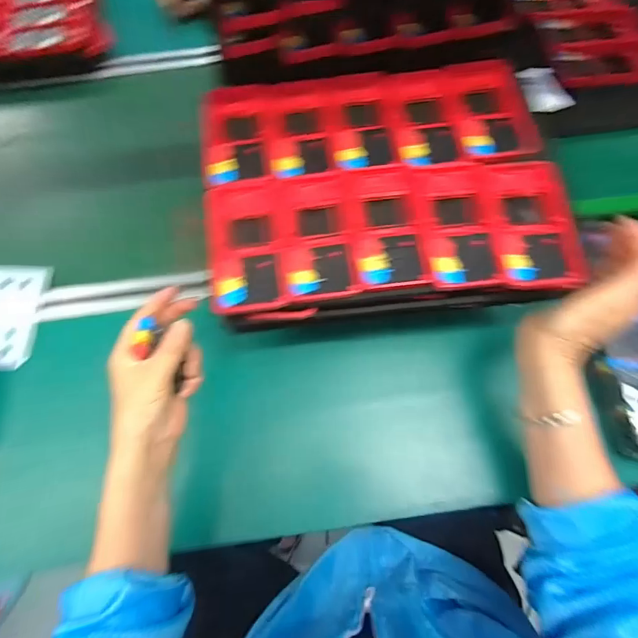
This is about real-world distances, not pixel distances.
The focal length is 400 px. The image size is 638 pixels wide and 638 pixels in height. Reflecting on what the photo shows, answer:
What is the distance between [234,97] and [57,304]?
15.03 inches

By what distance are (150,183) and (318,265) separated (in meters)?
1.513

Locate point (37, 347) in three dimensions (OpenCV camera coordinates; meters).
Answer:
(-0.842, 0.084, 1.196)

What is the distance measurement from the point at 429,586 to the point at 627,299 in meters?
0.383

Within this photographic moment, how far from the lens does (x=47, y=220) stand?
1.711 metres

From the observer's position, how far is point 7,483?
1.081 meters

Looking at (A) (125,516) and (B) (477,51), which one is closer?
(A) (125,516)

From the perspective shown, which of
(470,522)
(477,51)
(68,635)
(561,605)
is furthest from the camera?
(470,522)

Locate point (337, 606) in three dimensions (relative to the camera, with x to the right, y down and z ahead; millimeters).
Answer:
(20, 308, 427)

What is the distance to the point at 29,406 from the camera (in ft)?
3.977

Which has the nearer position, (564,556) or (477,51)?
(564,556)

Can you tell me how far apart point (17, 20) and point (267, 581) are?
3.535 ft

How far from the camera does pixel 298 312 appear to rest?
1.199ft

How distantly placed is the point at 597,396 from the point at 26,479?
1.381m

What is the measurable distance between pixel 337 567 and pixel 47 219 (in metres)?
1.847

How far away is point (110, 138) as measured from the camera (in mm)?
1456

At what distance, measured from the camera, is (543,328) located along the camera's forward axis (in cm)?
37.1

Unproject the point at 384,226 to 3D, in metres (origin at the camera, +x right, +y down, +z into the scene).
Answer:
(0.060, -0.085, 0.365)

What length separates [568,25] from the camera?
1.848 feet

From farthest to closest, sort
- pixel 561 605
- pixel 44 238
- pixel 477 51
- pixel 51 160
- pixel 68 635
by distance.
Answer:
pixel 44 238, pixel 51 160, pixel 477 51, pixel 561 605, pixel 68 635

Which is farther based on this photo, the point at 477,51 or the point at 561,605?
the point at 477,51

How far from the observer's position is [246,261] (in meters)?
0.356

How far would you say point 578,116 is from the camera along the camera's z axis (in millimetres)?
683
